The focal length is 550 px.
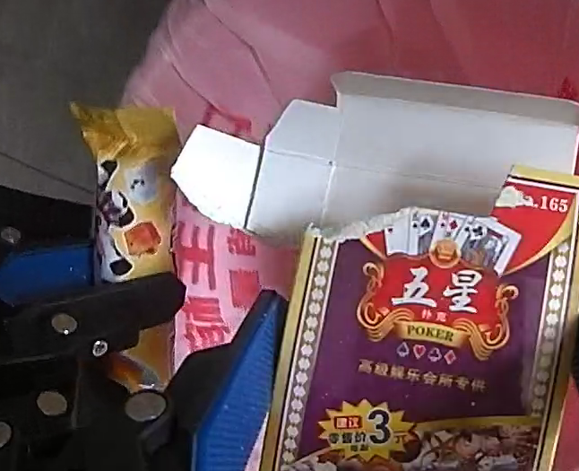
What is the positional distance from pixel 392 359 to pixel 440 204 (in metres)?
0.035

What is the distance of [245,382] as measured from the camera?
0.097 m

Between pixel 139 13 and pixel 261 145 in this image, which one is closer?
pixel 261 145

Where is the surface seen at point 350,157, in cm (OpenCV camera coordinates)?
(1.4, -1.8, 12.4)

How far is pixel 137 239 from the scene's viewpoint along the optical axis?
158 millimetres

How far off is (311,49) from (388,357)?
208mm

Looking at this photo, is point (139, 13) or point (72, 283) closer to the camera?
point (72, 283)

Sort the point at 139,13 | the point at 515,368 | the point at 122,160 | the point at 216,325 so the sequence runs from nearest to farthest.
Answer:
the point at 515,368, the point at 122,160, the point at 216,325, the point at 139,13

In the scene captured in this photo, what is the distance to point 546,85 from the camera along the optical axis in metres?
0.237

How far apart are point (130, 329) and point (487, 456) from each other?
0.338 feet

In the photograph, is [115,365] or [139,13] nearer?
[115,365]

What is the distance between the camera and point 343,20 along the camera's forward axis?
25.5 centimetres

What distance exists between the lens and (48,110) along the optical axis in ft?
2.346

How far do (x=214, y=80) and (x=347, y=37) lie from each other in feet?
0.237

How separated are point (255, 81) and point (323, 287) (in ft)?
0.627

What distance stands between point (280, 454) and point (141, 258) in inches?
2.97

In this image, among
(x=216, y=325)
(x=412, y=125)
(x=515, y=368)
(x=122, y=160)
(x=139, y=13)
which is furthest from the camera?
(x=139, y=13)

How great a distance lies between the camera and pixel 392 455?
0.102m

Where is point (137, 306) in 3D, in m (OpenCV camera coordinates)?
(-0.045, 0.021, 0.157)

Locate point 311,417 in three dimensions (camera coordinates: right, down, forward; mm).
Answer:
(3, 37, 108)

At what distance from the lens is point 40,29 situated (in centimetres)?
74.2

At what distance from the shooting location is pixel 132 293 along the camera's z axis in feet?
0.511

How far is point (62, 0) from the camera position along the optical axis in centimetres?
72.2
